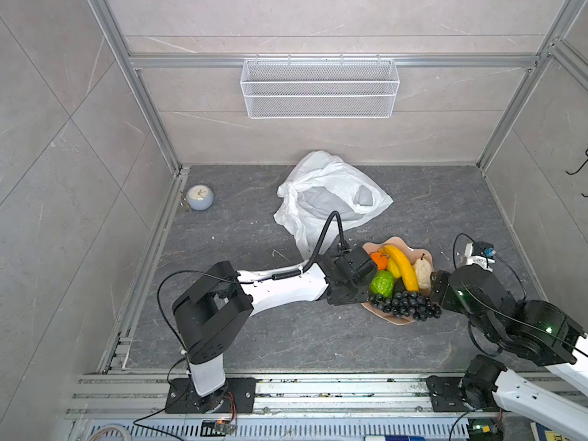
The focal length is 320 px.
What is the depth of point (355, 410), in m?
0.740
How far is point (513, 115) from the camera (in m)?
1.062
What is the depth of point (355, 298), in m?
0.767
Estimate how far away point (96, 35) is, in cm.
83.8
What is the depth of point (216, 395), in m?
0.646
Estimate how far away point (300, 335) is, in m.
0.840
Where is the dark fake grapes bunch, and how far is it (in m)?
(416, 306), 0.791 m
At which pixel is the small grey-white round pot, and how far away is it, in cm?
(199, 197), 108.1 cm
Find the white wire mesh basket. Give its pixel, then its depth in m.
(373, 92), 0.896 m
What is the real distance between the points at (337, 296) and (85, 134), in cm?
70.9
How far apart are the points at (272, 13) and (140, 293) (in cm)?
86.3
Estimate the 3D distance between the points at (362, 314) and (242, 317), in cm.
50.3
